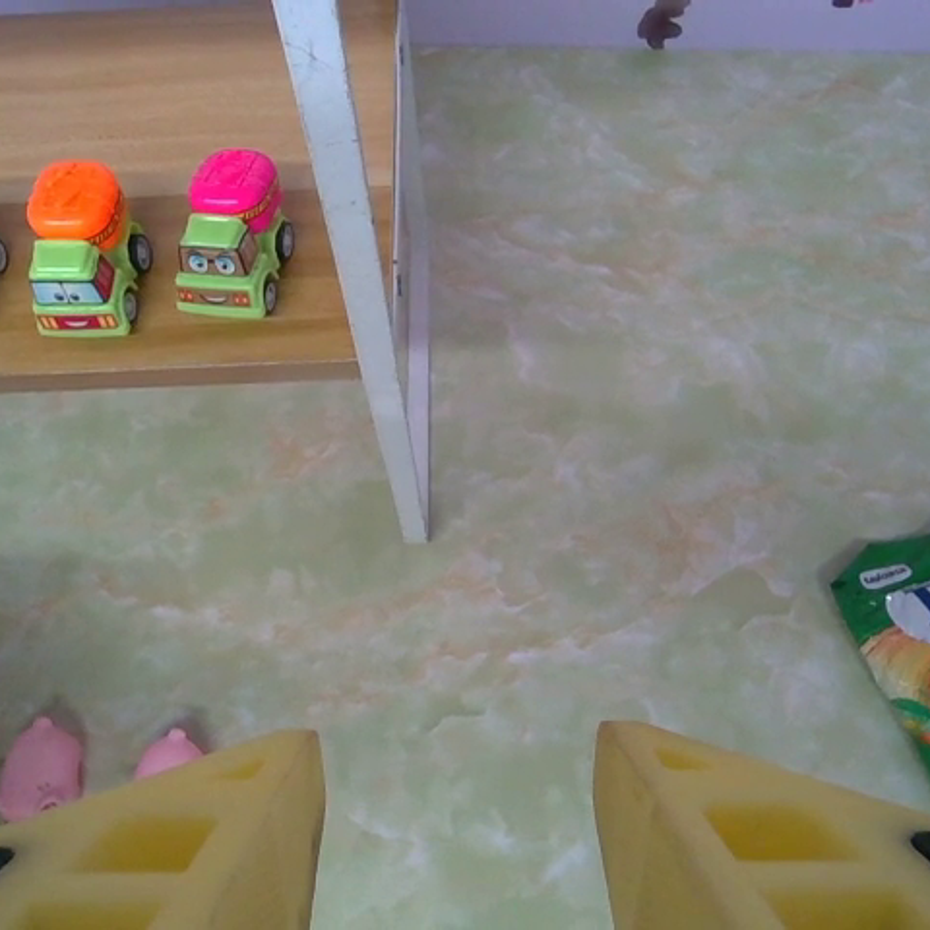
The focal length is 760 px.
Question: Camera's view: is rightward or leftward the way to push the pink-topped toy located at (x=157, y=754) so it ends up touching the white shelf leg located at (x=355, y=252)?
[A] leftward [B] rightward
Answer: [B]

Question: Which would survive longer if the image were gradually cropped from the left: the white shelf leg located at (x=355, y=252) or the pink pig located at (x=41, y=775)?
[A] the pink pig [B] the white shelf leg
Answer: [B]

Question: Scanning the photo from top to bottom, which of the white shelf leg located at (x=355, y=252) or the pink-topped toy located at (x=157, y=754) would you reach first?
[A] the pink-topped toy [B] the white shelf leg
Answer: [B]

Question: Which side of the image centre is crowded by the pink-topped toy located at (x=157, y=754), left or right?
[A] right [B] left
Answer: [B]

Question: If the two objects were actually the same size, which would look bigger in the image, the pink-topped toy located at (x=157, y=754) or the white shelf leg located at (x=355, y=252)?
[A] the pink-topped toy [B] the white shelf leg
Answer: [B]

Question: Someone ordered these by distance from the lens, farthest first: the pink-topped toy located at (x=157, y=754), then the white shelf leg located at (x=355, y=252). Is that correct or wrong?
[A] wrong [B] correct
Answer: [B]

